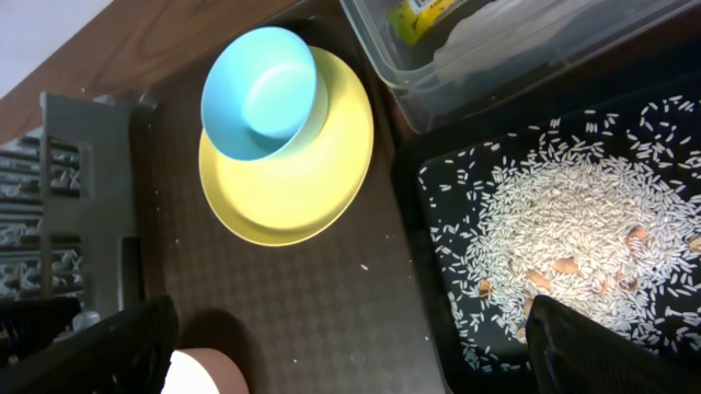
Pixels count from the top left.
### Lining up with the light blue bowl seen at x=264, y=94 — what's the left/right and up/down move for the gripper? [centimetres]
Left: 8.4 centimetres / up: 1.6 centimetres.

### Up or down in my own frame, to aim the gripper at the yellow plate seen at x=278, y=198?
Down.

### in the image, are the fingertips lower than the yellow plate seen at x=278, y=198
Yes.

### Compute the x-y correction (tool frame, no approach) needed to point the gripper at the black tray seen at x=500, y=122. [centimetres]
Right: 11.2 centimetres / up: 1.2 centimetres.

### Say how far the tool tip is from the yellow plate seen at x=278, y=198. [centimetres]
24.8 centimetres.

